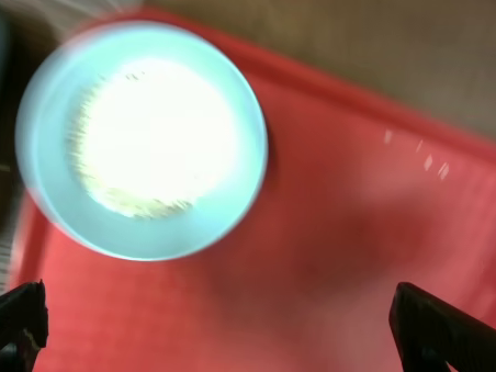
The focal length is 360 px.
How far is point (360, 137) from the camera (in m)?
0.249
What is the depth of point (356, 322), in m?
0.294
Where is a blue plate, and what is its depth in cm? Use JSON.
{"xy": [166, 238], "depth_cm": 21.7}
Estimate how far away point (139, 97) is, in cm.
20.8
